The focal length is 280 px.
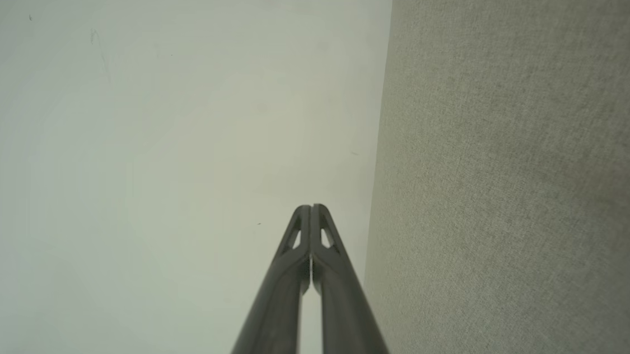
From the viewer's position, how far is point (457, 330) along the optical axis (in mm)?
210

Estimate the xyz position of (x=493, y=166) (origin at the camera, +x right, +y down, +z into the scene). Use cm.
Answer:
(11.8, -0.7, 17.7)

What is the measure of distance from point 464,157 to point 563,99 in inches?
3.16

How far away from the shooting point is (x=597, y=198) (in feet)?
0.38

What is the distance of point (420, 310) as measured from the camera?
0.903ft

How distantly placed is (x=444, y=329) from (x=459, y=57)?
0.23 meters

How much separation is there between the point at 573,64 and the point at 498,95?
0.157 ft

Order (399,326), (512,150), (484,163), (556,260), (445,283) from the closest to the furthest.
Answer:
1. (556,260)
2. (512,150)
3. (484,163)
4. (445,283)
5. (399,326)

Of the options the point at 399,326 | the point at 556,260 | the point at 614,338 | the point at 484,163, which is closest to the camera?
the point at 614,338

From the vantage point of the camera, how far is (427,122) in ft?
0.88

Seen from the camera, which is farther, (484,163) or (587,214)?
(484,163)

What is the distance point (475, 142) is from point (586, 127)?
7.6cm

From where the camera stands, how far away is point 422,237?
273 millimetres

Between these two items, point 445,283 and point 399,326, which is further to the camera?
point 399,326

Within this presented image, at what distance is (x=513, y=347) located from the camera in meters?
0.15

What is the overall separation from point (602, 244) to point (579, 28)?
100 millimetres

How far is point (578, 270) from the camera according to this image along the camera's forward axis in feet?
0.39

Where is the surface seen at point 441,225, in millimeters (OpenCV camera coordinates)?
(113, 43, 238)

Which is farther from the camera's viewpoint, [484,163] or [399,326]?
[399,326]

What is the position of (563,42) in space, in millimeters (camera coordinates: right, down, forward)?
(121, -66, 132)

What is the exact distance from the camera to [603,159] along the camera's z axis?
112mm

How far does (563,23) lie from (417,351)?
307mm

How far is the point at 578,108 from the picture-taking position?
0.404 feet
